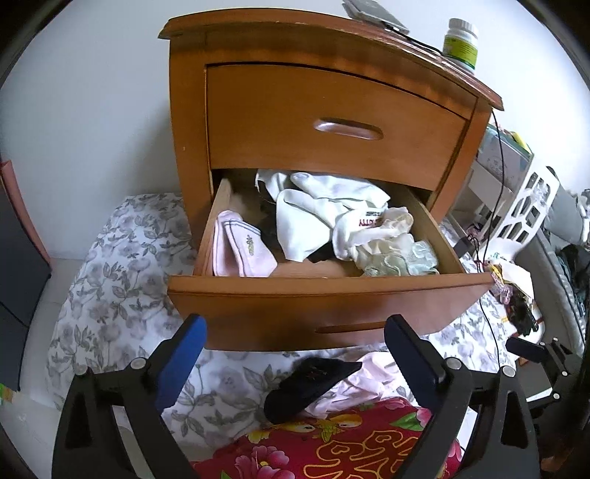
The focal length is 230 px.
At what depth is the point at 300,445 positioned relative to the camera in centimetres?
18.1

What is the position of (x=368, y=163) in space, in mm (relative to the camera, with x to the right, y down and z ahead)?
(110, -132, 303)

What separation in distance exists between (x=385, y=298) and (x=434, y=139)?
0.263m

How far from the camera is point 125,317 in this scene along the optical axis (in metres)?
0.382

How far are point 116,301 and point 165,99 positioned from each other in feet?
1.871

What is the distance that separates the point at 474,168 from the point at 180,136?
967 mm

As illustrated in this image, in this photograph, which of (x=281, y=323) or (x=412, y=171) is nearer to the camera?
(x=281, y=323)

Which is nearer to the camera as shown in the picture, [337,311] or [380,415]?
[337,311]

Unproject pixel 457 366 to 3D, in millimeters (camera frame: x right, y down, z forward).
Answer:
(64, 44, 63)

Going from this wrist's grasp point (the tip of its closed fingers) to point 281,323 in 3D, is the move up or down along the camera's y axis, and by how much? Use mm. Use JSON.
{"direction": "down", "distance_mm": 34}

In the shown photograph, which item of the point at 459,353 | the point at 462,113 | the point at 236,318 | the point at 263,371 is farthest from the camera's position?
the point at 459,353

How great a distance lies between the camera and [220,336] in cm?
23.4

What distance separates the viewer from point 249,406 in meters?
0.319

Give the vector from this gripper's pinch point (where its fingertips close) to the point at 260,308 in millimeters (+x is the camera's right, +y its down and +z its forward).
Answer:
(-28, 13, 58)

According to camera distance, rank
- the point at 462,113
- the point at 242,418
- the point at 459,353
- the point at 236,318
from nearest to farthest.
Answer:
the point at 236,318 < the point at 462,113 < the point at 242,418 < the point at 459,353

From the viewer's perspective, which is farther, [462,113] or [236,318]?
[462,113]

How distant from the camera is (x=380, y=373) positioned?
0.340 m

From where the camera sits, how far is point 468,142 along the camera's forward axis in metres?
0.254

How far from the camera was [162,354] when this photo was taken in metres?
0.074

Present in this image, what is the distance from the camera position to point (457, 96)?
0.203 metres

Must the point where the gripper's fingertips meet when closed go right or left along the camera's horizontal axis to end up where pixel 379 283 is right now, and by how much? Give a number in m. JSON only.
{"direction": "right", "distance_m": 0.076}

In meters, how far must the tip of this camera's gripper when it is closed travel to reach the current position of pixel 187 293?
0.093

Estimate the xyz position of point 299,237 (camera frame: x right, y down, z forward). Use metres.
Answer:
(0.007, -0.019, 0.284)

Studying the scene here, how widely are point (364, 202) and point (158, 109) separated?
643 mm

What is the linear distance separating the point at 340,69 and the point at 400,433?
442 mm

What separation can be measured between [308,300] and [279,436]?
0.180 meters

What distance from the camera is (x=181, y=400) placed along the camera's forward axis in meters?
0.301
